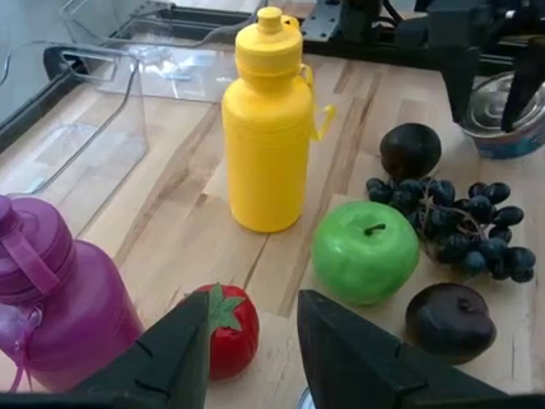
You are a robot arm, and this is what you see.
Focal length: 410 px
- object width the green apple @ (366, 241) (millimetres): 77
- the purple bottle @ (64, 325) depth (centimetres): 19.6
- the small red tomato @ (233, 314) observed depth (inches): 11.1
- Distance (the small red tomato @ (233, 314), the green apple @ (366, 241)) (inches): 4.4
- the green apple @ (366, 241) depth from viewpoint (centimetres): 30.3
